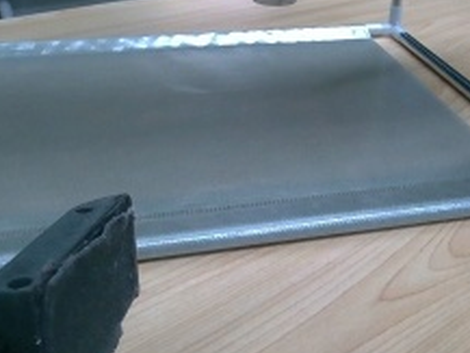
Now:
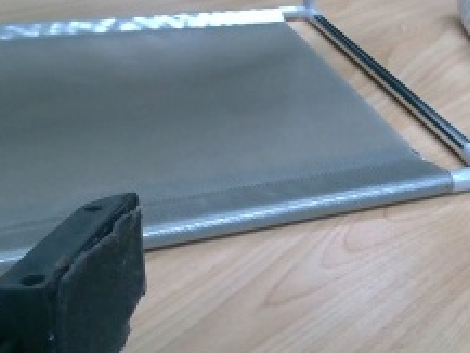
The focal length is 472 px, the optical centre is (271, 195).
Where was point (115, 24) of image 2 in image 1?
[214, 38]
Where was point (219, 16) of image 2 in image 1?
[309, 32]
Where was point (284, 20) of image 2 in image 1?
[371, 37]
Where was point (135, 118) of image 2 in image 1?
[241, 124]
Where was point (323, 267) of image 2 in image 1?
[432, 269]
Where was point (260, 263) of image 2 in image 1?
[372, 261]
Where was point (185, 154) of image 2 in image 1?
[291, 160]
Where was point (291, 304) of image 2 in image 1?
[404, 300]
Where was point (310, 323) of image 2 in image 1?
[424, 319]
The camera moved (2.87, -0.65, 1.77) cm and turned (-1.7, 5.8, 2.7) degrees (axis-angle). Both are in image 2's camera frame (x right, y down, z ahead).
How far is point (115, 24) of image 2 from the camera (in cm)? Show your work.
Match in image 1: (214, 38)
Lens distortion: small
With the camera's turn undone = (214, 38) rotated by (1.7, -5.8, -2.7) degrees = (156, 23)
Parallax in x = 156 - 115 = 41 px
Pixels from centre = 156 - 271 = -115 px
Depth = (focal length * move right - pixels from centre * move ahead) / parallax = (472 * 2.87 - (-115) * 1.77) / 41 = (1354.64 - (-203.55)) / 41 = 1558.19 / 41 = 38.0 cm
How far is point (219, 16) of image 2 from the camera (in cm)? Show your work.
Match in image 1: (309, 32)
Lens distortion: small
With the camera's turn undone = (309, 32) rotated by (1.7, -5.8, -2.7) degrees = (253, 16)
Parallax in x = 253 - 219 = 34 px
Pixels from centre = 253 - 271 = -18 px
Depth = (focal length * move right - pixels from centre * move ahead) / parallax = (472 * 2.87 - (-18) * 1.77) / 34 = (1354.64 - (-31.86)) / 34 = 1386.5 / 34 = 40.8 cm
